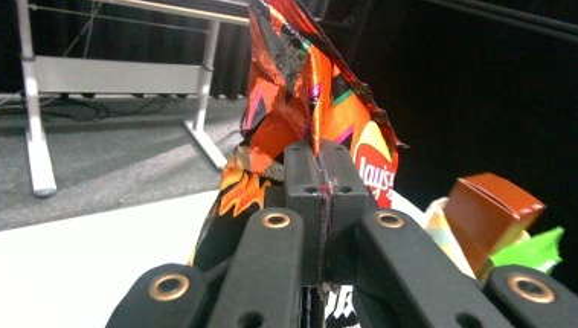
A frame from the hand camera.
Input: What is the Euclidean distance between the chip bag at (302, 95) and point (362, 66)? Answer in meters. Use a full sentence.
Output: Measured point to point, the chip bag at (302, 95) and point (362, 66) are 1.423 m apart.
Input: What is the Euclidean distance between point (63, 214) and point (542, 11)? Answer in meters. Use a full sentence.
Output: Measured point to point, point (63, 214) and point (542, 11) are 1.699 m apart.
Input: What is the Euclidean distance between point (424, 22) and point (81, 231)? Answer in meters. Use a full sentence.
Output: Measured point to point, point (424, 22) and point (81, 231) are 1.323 m apart.
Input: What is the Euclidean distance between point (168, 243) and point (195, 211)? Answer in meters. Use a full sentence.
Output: Measured point to point, point (168, 243) and point (195, 211) are 0.071 m apart.
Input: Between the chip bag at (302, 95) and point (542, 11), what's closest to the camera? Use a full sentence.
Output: Between the chip bag at (302, 95) and point (542, 11), the lens is nearest to the chip bag at (302, 95).
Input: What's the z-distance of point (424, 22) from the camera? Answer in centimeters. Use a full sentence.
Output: Point (424, 22) has a depth from the camera of 126.3 cm.
